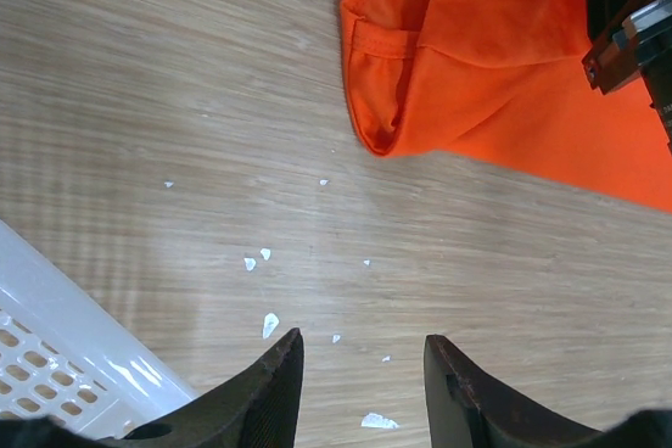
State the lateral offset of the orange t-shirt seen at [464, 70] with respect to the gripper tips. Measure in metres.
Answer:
0.053 to the right
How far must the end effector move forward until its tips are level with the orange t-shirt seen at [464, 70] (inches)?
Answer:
6.9
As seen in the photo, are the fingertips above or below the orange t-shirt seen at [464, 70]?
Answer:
below
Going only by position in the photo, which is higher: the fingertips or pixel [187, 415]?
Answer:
the fingertips
